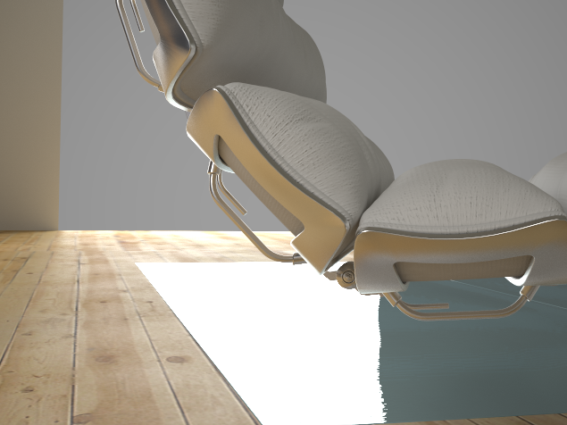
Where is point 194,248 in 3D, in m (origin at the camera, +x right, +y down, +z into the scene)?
(-0.49, 0.20, 4.31)

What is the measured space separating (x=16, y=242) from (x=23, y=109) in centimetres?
157

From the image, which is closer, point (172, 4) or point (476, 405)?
point (172, 4)

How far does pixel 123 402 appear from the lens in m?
1.21

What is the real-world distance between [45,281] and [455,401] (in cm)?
180

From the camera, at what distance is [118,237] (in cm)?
511

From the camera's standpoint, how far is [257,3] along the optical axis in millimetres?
559

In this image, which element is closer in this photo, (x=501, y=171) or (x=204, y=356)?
(x=501, y=171)

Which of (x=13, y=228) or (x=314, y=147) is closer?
(x=314, y=147)

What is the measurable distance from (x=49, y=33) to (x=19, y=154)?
921mm

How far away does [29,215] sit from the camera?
228 inches

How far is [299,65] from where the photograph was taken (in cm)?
75

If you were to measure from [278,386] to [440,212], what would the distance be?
2.98ft

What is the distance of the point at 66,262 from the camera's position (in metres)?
3.37

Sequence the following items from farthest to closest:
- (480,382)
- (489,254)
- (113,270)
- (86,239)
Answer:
1. (86,239)
2. (113,270)
3. (480,382)
4. (489,254)

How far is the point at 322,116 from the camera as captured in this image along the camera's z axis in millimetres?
518

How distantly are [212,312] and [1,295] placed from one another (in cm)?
70

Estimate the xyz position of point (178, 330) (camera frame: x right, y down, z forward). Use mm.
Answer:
(-240, 269, 1815)

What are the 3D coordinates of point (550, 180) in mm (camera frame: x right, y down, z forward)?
(260, -31, 774)

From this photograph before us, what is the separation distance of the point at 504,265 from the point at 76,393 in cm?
93

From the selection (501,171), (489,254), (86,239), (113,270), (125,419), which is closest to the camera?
(489,254)

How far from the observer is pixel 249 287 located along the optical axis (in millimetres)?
2625

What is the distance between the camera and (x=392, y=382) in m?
1.36
